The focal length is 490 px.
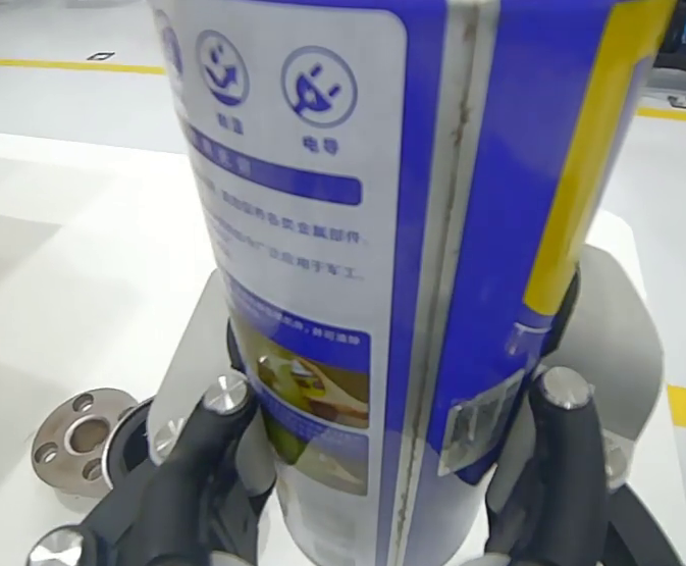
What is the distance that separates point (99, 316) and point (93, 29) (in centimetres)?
360.3

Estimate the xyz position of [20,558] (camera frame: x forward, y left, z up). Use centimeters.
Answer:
(24.0, 15.8, -13.5)

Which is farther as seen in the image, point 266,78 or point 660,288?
point 660,288

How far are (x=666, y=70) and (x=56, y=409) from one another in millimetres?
2637

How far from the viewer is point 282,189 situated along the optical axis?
62 millimetres

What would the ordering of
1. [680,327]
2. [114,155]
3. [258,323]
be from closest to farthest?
[258,323], [114,155], [680,327]

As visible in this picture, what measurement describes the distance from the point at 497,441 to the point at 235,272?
0.199 ft

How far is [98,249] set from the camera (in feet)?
1.320

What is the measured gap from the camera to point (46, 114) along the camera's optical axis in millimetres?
2178

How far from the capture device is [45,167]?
496mm

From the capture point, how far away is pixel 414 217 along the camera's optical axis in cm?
6.0

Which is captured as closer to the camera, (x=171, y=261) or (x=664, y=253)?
(x=171, y=261)

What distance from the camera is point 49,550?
75 mm

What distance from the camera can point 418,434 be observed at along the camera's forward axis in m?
0.086

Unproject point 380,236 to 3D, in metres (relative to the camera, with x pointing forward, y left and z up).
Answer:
(0.062, -0.004, 0.006)

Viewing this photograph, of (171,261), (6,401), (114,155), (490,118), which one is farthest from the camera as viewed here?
(114,155)

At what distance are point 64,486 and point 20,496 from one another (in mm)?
44

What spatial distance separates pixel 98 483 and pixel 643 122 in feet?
7.029

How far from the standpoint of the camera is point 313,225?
6.4cm

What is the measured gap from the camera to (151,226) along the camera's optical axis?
41.8 centimetres

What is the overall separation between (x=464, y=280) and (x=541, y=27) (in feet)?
0.106

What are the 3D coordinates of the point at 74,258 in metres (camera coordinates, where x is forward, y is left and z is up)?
(0.397, 0.216, 0.020)

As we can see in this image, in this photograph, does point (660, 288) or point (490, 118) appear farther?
point (660, 288)
